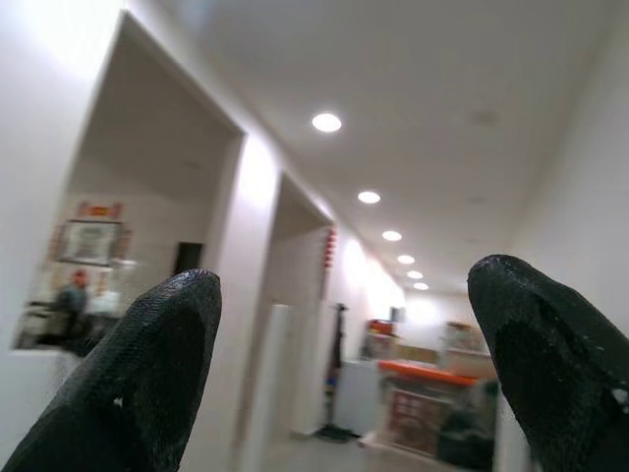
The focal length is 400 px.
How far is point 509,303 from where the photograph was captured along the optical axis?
7.9 centimetres

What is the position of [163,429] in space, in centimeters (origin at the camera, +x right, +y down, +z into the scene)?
(-2.6, 3.4, 6.8)

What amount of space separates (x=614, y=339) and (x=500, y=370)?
2.4 centimetres

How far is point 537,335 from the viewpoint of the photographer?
0.232ft

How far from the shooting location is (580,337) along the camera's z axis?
6.3 centimetres

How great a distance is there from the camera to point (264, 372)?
0.680 metres

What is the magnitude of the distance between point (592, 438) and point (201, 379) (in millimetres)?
70

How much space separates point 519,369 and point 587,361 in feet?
0.054

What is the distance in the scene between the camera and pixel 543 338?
6.9 cm

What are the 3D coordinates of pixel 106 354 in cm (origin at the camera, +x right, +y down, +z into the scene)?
(-3.3, 1.9, 6.3)

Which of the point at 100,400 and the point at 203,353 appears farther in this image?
the point at 203,353

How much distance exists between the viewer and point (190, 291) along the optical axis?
0.082m

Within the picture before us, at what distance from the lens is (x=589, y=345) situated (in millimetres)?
61

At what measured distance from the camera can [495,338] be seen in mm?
84

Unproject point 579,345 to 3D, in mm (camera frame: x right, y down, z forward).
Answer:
(42, 18, 62)

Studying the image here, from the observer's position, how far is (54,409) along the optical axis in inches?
2.28

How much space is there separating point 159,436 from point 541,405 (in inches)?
2.60

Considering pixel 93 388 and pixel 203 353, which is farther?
pixel 203 353
